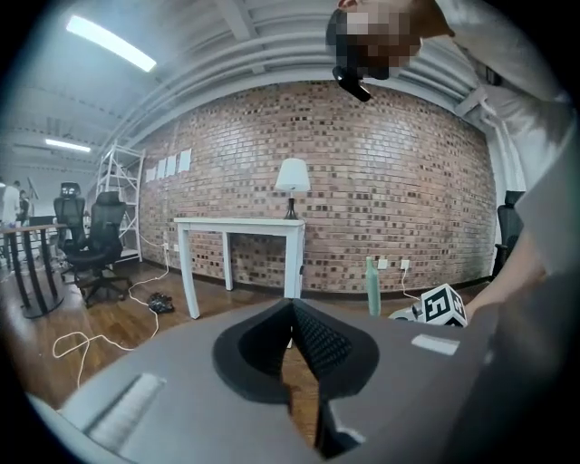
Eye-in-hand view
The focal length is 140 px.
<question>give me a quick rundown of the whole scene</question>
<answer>It's an indoor workspace with a brick wall, a wood-look floor and a white table holding a lamp. Black office chairs and a white frame are off to the left, with a white cable on the floor. A person is leaning in on the right near a cube with black and white markers, and a black gripper is in the foreground.</answer>
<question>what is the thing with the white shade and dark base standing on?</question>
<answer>The lamp is standing on the white table.</answer>
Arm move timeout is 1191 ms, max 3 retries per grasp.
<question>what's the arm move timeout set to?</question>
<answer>1191 ms</answer>
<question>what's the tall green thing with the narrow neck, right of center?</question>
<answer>a green bottle</answer>
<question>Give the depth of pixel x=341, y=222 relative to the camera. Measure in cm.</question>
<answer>About 116.8 cm.</answer>
